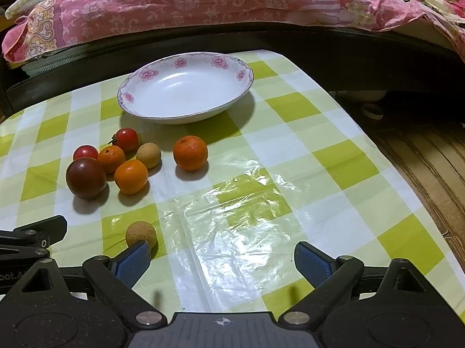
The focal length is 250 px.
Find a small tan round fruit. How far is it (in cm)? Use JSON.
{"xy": [148, 154], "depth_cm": 24.2}
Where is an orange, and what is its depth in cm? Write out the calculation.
Pixel: (190, 151)
Opposite edges: (190, 135), (190, 170)
Size in pixels = 170 − 135 = 35 px
Real size ≈ 3.4 cm
Distance = focal length × real size / size in pixels = 250 × 3.4 / 35 = 24.3 cm
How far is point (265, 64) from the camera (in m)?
0.390
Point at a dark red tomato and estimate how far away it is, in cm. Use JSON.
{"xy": [125, 137], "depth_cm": 25.8}
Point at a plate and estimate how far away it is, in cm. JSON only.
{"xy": [188, 87], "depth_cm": 34.3}
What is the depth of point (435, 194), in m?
0.530
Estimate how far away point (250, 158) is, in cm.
25.5
